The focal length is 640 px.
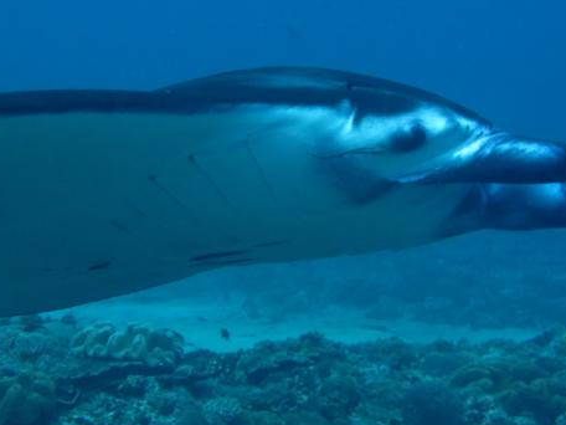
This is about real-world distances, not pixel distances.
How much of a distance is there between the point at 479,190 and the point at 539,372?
4.90 meters

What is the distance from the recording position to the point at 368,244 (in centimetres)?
234

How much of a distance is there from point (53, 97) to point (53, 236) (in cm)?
85

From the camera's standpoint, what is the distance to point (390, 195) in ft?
6.57

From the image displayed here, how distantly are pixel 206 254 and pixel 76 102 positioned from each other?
969mm

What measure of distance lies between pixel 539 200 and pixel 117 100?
151 centimetres

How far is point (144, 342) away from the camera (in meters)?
6.37

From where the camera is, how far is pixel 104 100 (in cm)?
156

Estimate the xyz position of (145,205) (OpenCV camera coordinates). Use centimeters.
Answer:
(-44, -2, 205)

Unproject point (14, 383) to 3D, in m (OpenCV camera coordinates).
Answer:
(-1.78, 1.12, 4.25)

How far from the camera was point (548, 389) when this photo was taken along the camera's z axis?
564 cm

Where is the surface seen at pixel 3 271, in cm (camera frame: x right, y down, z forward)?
(-112, 24, 254)

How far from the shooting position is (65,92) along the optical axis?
62.1 inches

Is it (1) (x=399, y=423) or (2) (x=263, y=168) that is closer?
(2) (x=263, y=168)

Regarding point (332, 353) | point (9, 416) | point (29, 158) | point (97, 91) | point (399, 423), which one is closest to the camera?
point (97, 91)

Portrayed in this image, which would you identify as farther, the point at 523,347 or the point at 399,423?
the point at 523,347

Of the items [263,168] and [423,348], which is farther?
[423,348]

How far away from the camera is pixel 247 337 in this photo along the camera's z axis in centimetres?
1173

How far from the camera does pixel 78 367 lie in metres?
4.82

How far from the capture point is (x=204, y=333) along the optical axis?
1155 centimetres

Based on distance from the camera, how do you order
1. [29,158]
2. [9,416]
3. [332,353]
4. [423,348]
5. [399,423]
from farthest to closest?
[423,348] > [332,353] > [399,423] > [9,416] > [29,158]

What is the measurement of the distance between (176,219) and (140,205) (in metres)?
0.13

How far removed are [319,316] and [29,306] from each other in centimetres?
1141
